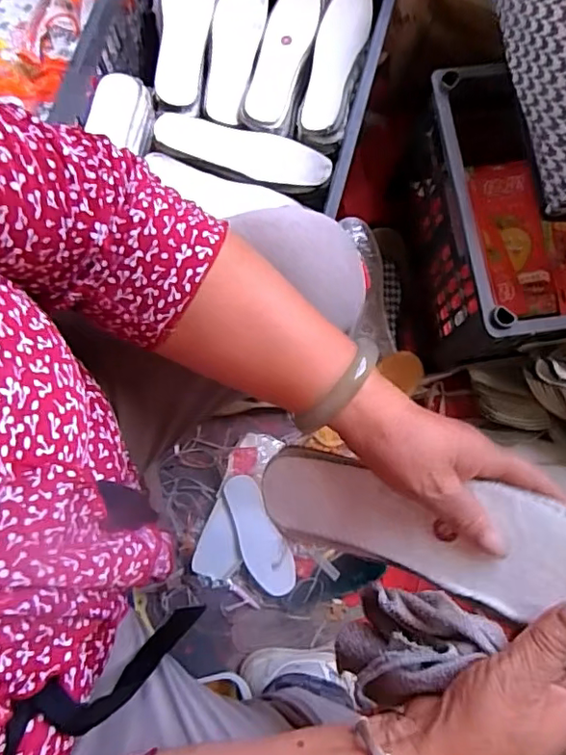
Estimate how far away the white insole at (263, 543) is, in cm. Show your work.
Endpoints: (229, 477), (287, 594)
Physical size ≈ 18.7 cm
Size in pixels = sqrt((287 - 229)^2 + (594 - 477)^2) = 131 px
Focal length ≈ 550 px
Depth = focal length * physical size / size in pixels = 550 * 18.7 / 131 = 78.5 cm
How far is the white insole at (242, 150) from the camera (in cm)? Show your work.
Endpoints: (153, 133), (331, 172)
Physical size ≈ 23.6 cm
Size in pixels = sqrt((331 - 153)^2 + (172 - 133)^2) = 182 px
Depth = focal length * physical size / size in pixels = 550 * 23.6 / 182 = 71.3 cm
